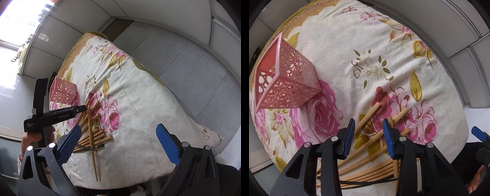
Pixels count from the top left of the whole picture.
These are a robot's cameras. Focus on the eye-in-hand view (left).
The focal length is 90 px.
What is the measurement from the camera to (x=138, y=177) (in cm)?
14.2

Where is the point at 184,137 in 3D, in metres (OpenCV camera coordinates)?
(0.110, 0.063, 0.116)

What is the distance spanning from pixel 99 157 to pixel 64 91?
0.26 m

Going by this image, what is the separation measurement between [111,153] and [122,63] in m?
0.23

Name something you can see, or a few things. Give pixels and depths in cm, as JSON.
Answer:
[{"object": "chopsticks", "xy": [91, 128], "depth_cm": 24.8}, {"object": "holder", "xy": [63, 92], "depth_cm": 29.8}]

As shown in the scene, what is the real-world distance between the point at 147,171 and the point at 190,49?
628mm

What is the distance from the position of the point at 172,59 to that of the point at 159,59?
84 mm

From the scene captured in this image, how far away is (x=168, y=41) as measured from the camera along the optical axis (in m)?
0.47

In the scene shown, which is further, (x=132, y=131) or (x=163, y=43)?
(x=163, y=43)

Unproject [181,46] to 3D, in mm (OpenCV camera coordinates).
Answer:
(391, -333, 411)

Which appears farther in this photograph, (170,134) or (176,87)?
(176,87)

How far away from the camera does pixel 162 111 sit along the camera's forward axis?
0.491 feet

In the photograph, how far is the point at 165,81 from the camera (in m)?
0.46

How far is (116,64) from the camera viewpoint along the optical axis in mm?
243

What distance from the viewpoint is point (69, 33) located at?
75.7 centimetres

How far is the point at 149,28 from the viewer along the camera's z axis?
0.57 metres

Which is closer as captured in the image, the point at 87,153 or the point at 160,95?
the point at 160,95

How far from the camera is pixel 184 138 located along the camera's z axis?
0.12 meters
